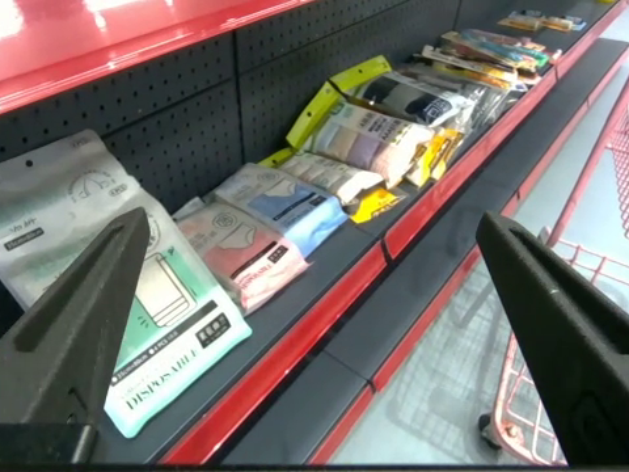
Prompt: Which is farther out, the spot at 515,451 or the spot at 484,323?
Response: The spot at 484,323 lies farther out.

Prompt: Need depth of the spot at 482,53 from the camera.
Response: Maybe 110.1 centimeters.

Prompt: At which pixel can you see any flat towel packs, and how far away, in centimeters?
Response: 169,325, 45.8 centimeters

